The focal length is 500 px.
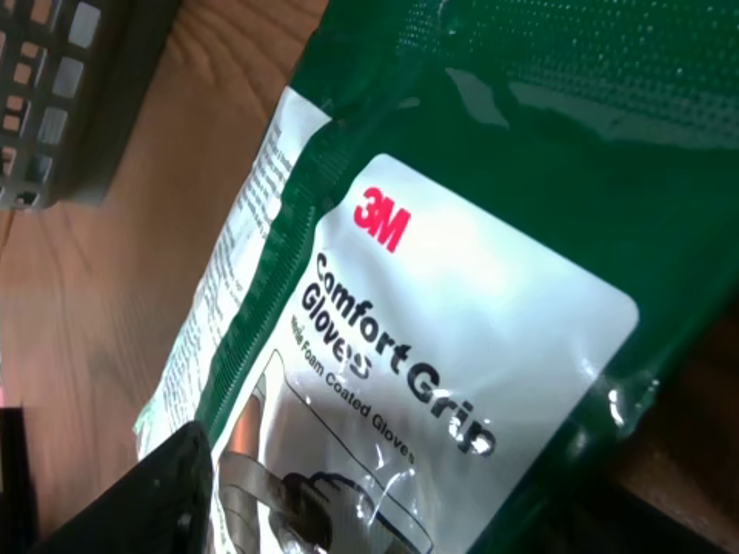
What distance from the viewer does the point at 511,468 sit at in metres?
0.069

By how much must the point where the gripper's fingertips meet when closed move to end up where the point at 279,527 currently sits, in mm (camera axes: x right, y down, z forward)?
(-12, 15, 3)

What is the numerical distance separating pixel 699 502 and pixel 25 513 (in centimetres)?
48.9

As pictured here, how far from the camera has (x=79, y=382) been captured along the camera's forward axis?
1.203ft

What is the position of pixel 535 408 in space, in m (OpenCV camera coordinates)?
(0.022, 0.018, 0.068)

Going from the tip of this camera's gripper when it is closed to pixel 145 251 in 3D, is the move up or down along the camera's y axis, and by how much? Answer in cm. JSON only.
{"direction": "up", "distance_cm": 5.1}

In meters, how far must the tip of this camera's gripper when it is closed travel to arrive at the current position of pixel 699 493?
0.067

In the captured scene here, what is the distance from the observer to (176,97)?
0.319 metres

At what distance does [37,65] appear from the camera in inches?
12.08

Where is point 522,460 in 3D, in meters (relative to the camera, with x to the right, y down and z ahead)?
(0.021, 0.025, 0.069)

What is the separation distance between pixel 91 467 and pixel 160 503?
0.312 m

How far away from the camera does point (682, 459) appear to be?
0.323ft

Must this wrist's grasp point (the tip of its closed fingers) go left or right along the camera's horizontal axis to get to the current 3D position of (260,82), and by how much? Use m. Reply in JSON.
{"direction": "left", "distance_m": 0.048}

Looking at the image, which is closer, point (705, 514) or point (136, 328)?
point (705, 514)

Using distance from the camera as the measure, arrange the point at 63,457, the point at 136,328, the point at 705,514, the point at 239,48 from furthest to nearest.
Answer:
the point at 63,457, the point at 136,328, the point at 239,48, the point at 705,514

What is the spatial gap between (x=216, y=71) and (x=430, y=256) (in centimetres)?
24.6

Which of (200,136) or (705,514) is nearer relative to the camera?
(705,514)

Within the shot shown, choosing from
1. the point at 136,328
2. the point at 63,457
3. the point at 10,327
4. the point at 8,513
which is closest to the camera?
the point at 136,328

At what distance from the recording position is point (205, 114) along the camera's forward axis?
0.281m

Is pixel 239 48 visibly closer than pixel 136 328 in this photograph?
Yes

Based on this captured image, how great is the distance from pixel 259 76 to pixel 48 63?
0.170 metres

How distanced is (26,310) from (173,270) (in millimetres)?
387

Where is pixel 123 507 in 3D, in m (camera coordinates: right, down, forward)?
(-0.032, 0.030, 0.062)

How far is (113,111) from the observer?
35.5 centimetres

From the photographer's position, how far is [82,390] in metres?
0.361

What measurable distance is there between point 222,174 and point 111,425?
180 millimetres

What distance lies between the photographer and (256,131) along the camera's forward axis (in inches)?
9.26
